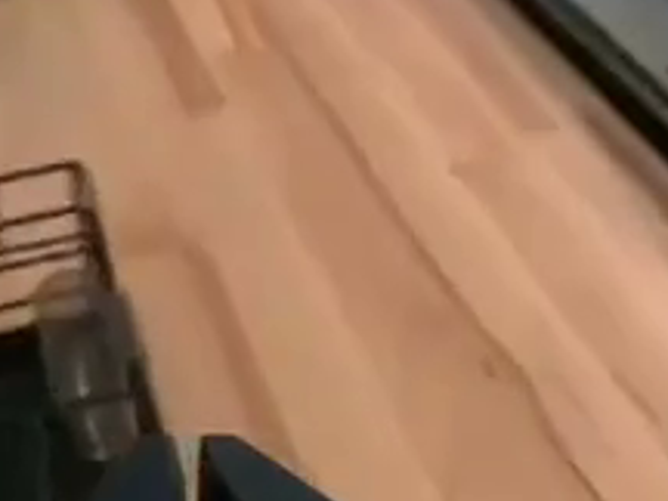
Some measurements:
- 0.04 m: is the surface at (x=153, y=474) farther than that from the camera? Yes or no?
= yes
